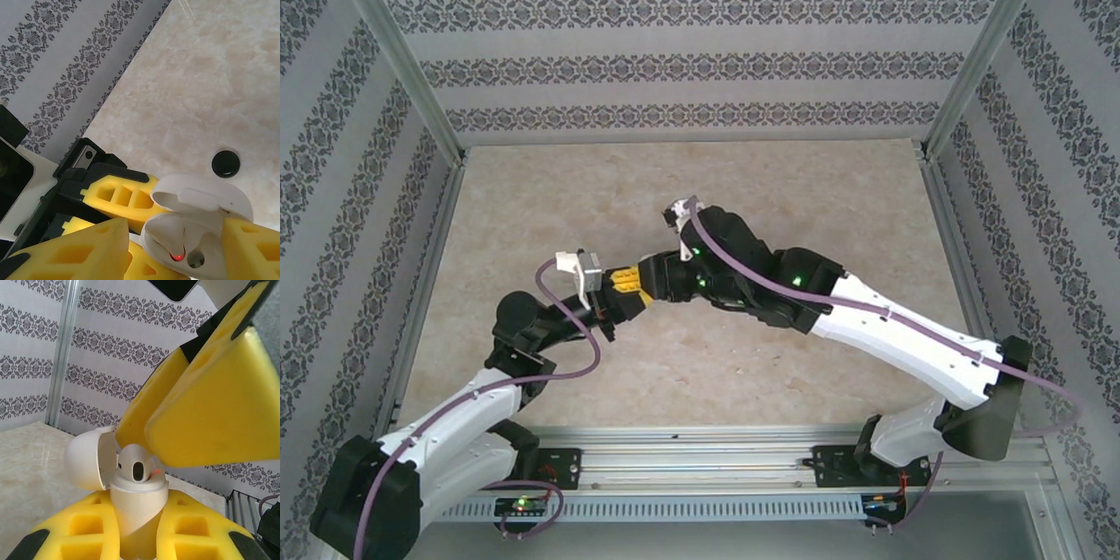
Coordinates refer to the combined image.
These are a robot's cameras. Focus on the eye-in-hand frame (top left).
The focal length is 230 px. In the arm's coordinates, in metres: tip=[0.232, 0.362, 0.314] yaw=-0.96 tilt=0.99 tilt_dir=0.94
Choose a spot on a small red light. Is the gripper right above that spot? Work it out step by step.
Small red light: at (175, 255)
Where the gripper would land: (179, 230)
Gap right in the picture: about -0.005 m
Gap up in the picture: about -0.010 m
Picture right, in the arm's axes = (cos(yaw), sin(yaw)) = (cos(-0.96), sin(-0.96)) = (0.574, -0.819)
Picture up, in the arm's axes = (-sin(yaw), cos(yaw)) = (0.819, 0.574)
Move = gap right * picture right + gap up * picture up = -0.005 * (0.574, -0.819) + (-0.010) * (0.819, 0.574) = (-0.011, -0.002) m
Target = tip + move = (0.232, 0.362) + (-0.011, -0.002) = (0.221, 0.360) m
Length of the move = sqrt((-0.011)^2 + (-0.002)^2) = 0.011 m
Lined up (within 0.02 m)? 0.011 < 0.02, so yes
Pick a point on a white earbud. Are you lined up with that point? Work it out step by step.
White earbud: at (165, 234)
Where the gripper would land: (179, 230)
Gap right in the picture: about -0.006 m
Gap up in the picture: about -0.002 m
Picture right, in the arm's axes = (cos(yaw), sin(yaw)) = (cos(-0.96), sin(-0.96)) = (0.574, -0.819)
Picture up, in the arm's axes = (-sin(yaw), cos(yaw)) = (0.819, 0.574)
Move = gap right * picture right + gap up * picture up = -0.006 * (0.574, -0.819) + (-0.002) * (0.819, 0.574) = (-0.005, 0.004) m
Target = tip + move = (0.232, 0.362) + (-0.005, 0.004) = (0.227, 0.366) m
Length of the move = sqrt((-0.005)^2 + 0.004^2) = 0.006 m
Lined up (within 0.02 m)? 0.006 < 0.02, so yes
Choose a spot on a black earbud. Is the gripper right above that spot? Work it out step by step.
Black earbud: at (226, 164)
Where the gripper would land: (179, 230)
Gap right in the picture: about -0.040 m (as if seen from straight overhead; perspective puts the point's pixel right of the landing spot)
Gap up in the picture: about 0.133 m
Picture right, in the arm's axes = (cos(yaw), sin(yaw)) = (cos(-0.96), sin(-0.96)) = (0.574, -0.819)
Picture up, in the arm's axes = (-sin(yaw), cos(yaw)) = (0.819, 0.574)
Move = gap right * picture right + gap up * picture up = -0.040 * (0.574, -0.819) + 0.133 * (0.819, 0.574) = (0.086, 0.109) m
Target = tip + move = (0.232, 0.362) + (0.086, 0.109) = (0.318, 0.471) m
Length of the move = sqrt(0.086^2 + 0.109^2) = 0.139 m
Lined up (within 0.02 m)? 0.139 >= 0.02, so no
